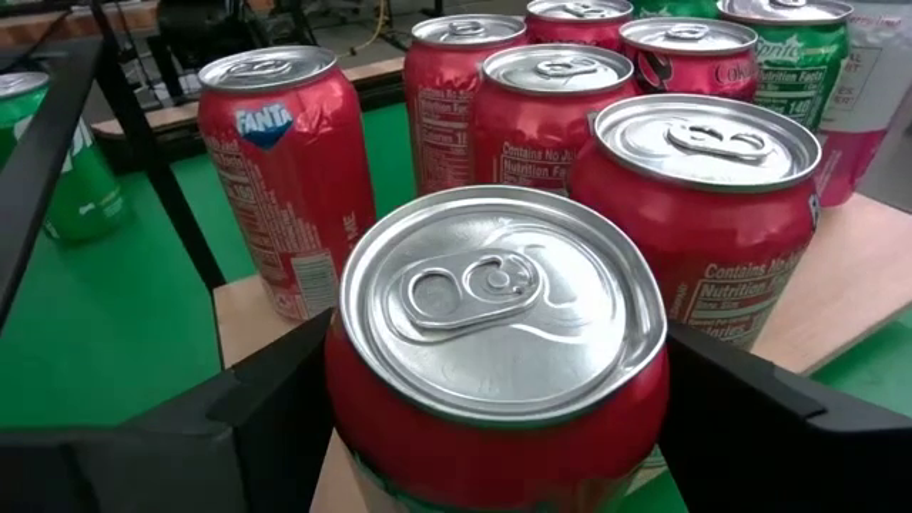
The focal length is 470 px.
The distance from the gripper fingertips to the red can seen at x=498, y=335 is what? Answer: I estimate 37 mm.
